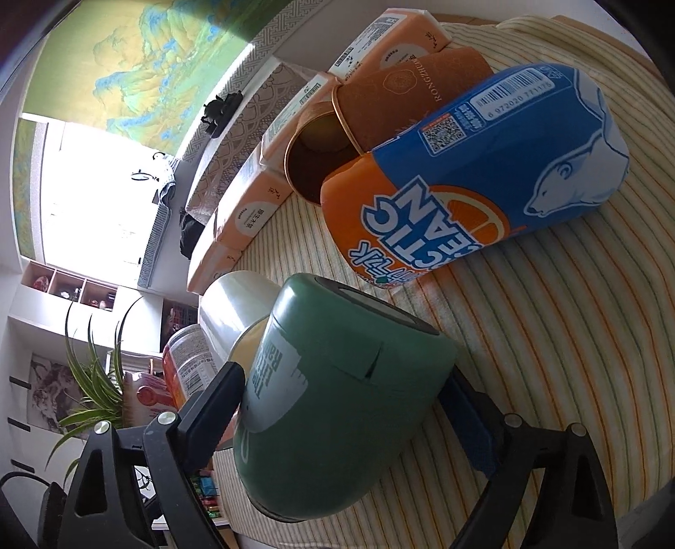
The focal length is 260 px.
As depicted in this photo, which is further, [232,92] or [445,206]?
[232,92]

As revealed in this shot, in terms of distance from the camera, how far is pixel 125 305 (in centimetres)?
188.7

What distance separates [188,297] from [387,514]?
2.76 metres

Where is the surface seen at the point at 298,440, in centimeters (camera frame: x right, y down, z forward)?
(-1.4, 4.9, 7.6)

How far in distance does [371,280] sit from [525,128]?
0.09 m

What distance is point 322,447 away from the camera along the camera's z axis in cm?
7.5

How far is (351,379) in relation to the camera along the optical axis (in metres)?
0.07

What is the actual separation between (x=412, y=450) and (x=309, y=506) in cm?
6.2

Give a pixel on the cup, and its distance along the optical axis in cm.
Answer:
(338,405), 7.3 cm

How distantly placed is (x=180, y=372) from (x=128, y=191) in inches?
110.76

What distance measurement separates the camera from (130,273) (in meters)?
2.08

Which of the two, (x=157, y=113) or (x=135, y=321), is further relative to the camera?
(x=135, y=321)

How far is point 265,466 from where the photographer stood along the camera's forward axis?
0.263ft

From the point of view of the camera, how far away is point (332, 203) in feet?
0.33

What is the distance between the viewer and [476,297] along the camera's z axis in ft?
0.37

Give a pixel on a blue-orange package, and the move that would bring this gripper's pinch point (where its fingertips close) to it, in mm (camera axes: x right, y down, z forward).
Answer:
(477, 177), offset (43, -73, -61)

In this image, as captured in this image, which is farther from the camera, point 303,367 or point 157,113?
point 157,113

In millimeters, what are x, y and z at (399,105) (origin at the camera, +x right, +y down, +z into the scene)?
(30, -92, 101)

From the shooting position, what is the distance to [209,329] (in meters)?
0.15
